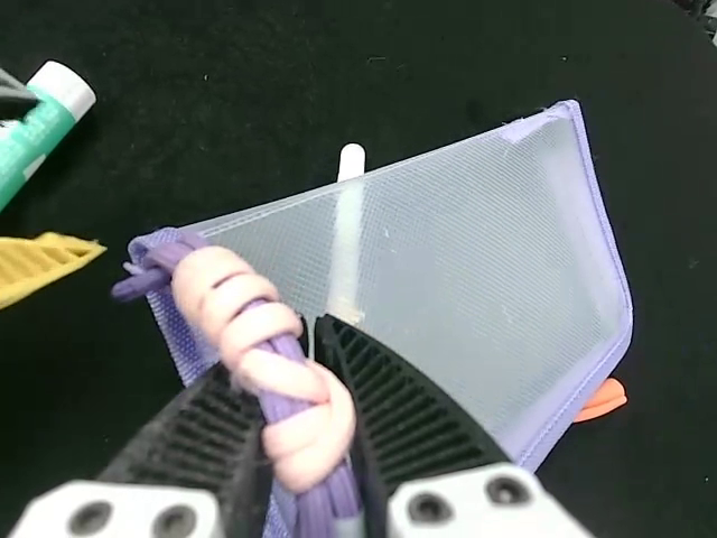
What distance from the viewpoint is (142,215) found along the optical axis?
20.2 cm

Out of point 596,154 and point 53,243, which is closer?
point 53,243

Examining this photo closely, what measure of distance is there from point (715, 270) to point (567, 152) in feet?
0.363

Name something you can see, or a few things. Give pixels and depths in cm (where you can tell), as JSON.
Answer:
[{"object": "green glue stick", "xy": [45, 107]}, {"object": "pink-and-purple cord", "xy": [252, 325]}, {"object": "white pen", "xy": [351, 160], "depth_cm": 23.4}]

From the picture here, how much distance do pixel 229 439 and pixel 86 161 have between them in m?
0.159

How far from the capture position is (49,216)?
19.2cm

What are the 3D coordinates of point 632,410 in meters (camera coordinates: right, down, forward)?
(0.137, 0.072, 0.250)

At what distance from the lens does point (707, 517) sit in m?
0.247

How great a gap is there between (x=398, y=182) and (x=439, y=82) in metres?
0.067

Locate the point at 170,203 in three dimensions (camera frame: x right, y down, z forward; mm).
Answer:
(-74, -25, 207)

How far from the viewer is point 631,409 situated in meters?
0.249

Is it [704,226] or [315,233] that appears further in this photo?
[704,226]

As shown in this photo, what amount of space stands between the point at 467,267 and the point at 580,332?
0.230ft

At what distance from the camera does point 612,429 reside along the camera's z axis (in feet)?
0.798

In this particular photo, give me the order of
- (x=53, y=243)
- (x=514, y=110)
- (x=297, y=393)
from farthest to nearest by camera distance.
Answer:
1. (x=514, y=110)
2. (x=53, y=243)
3. (x=297, y=393)

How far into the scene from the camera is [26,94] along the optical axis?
0.396ft

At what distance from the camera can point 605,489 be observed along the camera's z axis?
9.22 inches

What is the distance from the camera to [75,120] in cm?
19.3
